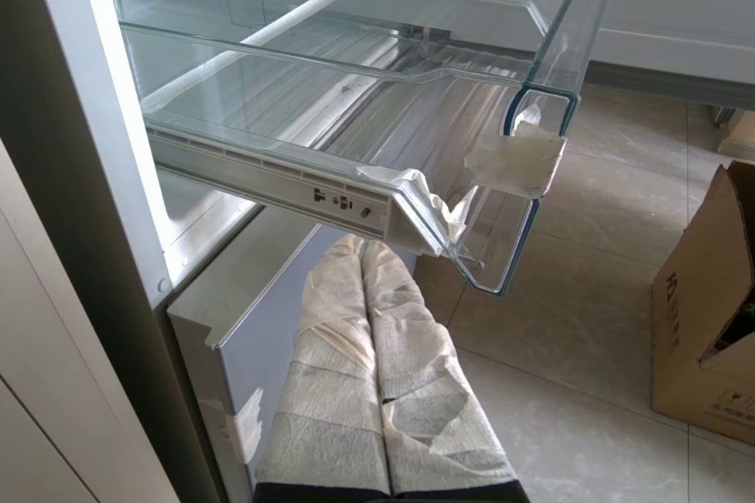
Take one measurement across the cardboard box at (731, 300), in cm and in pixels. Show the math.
True span ≈ 63.5 cm
Edges: (731, 165), (731, 436)
Span in pixels = 436 - 165 = 271 px
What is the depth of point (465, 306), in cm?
139.1
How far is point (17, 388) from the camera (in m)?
0.298
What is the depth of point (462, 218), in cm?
33.0
